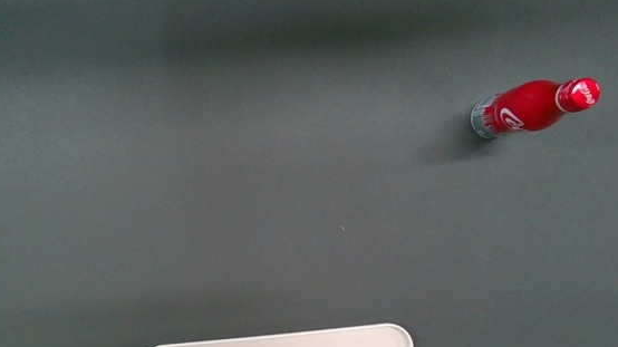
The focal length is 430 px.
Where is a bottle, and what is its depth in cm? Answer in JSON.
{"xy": [533, 105], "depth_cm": 42.3}
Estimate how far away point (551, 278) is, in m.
0.58
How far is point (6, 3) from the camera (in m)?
0.53
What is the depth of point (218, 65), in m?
0.54
